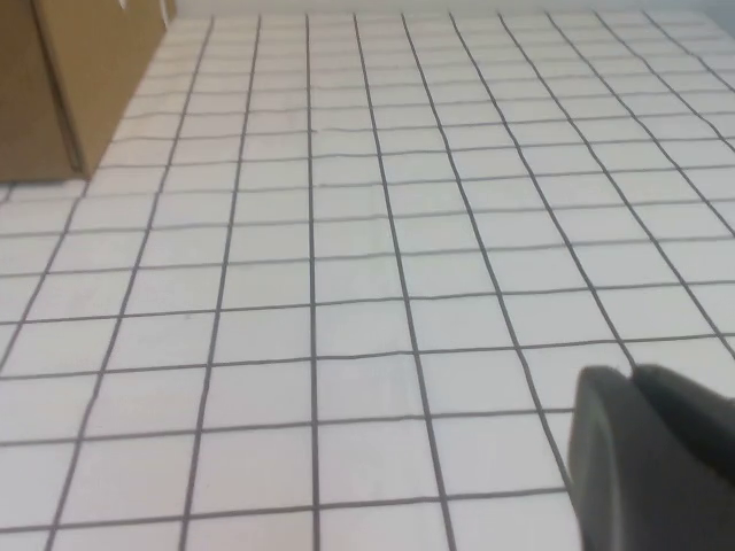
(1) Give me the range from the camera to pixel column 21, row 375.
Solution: 31.9 cm
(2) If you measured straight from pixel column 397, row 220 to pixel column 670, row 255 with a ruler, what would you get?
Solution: 15.1 cm
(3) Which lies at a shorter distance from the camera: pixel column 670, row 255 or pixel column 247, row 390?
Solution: pixel column 247, row 390
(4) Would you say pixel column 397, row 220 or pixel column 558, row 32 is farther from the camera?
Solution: pixel column 558, row 32
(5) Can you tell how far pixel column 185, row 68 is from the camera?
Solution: 61.5 cm
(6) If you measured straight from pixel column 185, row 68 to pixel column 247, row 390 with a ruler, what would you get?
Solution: 40.2 cm
